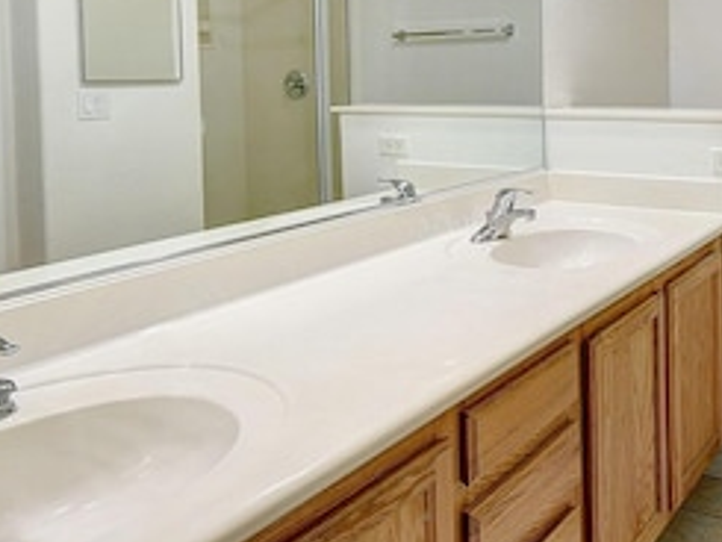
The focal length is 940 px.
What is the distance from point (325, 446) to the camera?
3.39ft

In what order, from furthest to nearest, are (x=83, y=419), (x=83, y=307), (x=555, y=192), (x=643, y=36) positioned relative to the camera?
1. (x=643, y=36)
2. (x=555, y=192)
3. (x=83, y=307)
4. (x=83, y=419)

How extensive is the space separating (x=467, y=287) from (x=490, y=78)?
3.26 ft

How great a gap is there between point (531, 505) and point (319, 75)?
102cm

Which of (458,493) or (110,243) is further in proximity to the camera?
(110,243)

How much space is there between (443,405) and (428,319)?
376mm

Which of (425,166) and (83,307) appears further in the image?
(425,166)

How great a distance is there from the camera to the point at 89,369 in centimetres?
138

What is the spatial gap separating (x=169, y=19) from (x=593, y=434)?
1045mm

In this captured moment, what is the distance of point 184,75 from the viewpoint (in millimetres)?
1683

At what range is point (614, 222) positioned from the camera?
241 centimetres

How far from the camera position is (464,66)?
97.6 inches

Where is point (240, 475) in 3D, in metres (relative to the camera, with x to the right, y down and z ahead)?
(-0.12, 0.21, 0.98)

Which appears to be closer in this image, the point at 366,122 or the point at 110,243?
the point at 110,243

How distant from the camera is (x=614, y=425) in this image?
1.77 meters

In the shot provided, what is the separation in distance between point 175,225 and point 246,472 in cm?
78

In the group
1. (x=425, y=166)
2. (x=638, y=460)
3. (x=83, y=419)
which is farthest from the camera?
(x=425, y=166)

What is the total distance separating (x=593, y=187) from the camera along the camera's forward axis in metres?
2.72

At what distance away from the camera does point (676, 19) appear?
12.5 ft

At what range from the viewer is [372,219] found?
2093 millimetres

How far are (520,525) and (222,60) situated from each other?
38.4 inches

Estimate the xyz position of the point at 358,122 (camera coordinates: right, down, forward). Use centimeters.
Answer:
(0, -34, 215)

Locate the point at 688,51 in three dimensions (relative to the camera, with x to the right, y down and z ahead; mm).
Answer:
(1393, -933, 3800)
